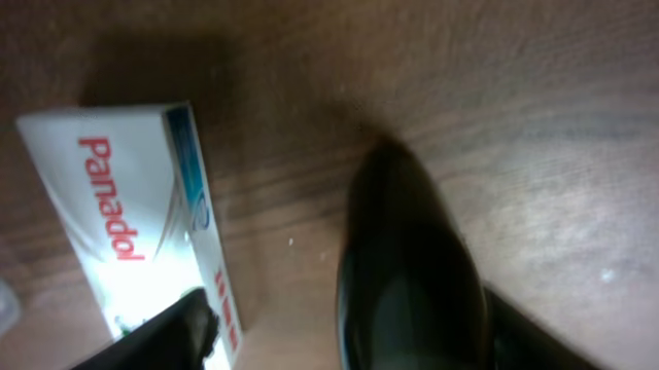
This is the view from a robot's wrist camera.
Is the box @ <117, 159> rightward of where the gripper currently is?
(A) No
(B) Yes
A
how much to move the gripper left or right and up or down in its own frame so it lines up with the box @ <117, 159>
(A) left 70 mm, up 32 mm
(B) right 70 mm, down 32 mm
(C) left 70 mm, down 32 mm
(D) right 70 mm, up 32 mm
A
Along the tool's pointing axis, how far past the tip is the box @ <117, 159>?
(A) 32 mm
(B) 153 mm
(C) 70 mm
A
